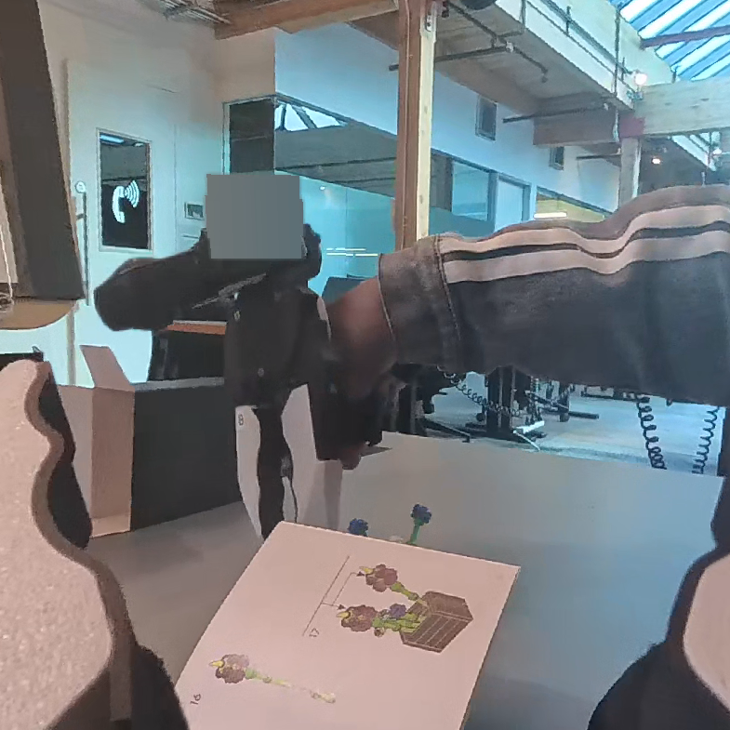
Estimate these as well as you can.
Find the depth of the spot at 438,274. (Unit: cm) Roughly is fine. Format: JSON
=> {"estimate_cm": 40}
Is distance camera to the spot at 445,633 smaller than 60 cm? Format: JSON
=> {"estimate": true}
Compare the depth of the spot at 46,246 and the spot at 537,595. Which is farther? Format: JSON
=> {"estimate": "spot at 46,246"}
